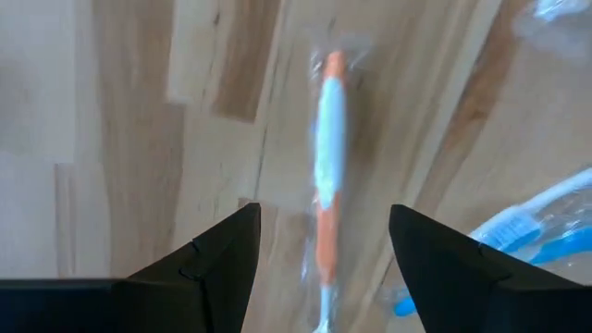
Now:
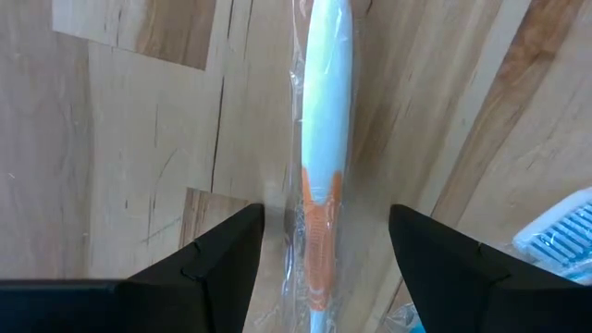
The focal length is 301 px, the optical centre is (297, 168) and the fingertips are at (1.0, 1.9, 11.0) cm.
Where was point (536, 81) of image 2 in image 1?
[475, 132]
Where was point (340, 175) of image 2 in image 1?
[339, 191]
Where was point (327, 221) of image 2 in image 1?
[331, 222]
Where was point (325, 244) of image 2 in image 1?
[329, 239]
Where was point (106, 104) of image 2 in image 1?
[192, 145]
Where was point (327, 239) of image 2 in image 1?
[331, 235]
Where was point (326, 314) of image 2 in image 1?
[332, 289]
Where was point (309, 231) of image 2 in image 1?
[319, 229]
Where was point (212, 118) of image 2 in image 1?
[257, 154]
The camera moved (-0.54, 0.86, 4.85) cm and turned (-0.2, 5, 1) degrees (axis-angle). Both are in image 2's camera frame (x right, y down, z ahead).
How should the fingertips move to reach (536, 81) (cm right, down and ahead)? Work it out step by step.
In image 1: (475, 132)
Lens distortion: small
Corrected for the turn = (475, 132) rotated by (0.2, -5, -1) degrees = (441, 130)
Parallax in x = 441 − 536 = -95 px
Pixels from centre = 441 − 297 = 144 px
Depth = (focal length × move right − pixels from centre × move ahead) / parallax = (301 × (-0.54) − 144 × 4.85) / (-95) = (-162.54 − 698.4) / (-95) = -860.94 / (-95) = 9.1 cm
Right of the camera = (x − centre x) × depth / focal length = (536 − 297) × 9.1 / 301 = 7.2 cm
Down from the camera = (y − centre y) × depth / focal length = (81 − 168) × 9.1 / 301 = -2.6 cm
Offset = (right, down, depth) − fingertips = (7.2, -2.6, 9.1) − (1.0, 1.9, 11.0) = (6.2, -4.5, -1.9) cm
Would closing now pinch that exact spot? no
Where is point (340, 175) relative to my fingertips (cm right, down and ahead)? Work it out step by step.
In image 1: (339, 191)
Lens distortion: small
Corrected for the turn = (339, 191) rotated by (0.2, -5, -1) degrees = (313, 189)
Parallax in x = 313 − 340 = -27 px
Pixels from centre = 313 − 297 = 16 px
Depth = (focal length × move right − pixels from centre × move ahead) / parallax = (301 × (-0.54) − 16 × 4.85) / (-27) = (-162.54 − 77.6) / (-27) = -240.14 / (-27) = 8.9 cm
Right of the camera = (x − centre x) × depth / focal length = (340 − 297) × 8.9 / 301 = 1.3 cm
Down from the camera = (y − centre y) × depth / focal length = (175 − 168) × 8.9 / 301 = 0.2 cm
Offset = (right, down, depth) − fingertips = (1.3, 0.2, 8.9) − (1.0, 1.9, 11.0) = (0.3, -1.7, -2.1) cm
Would closing now pinch that exact spot? no
